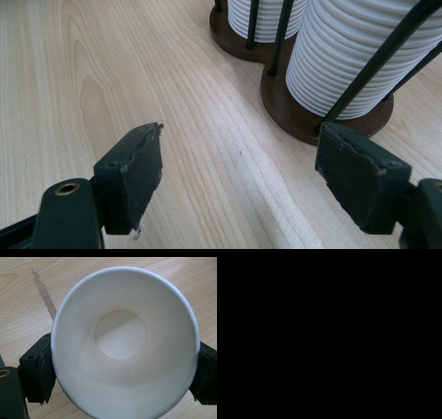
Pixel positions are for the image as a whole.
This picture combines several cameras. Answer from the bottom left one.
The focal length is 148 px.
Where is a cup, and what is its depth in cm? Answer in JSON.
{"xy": [126, 348], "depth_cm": 14.1}
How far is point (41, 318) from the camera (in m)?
0.17
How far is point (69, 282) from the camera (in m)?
0.17
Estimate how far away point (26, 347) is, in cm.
16.6
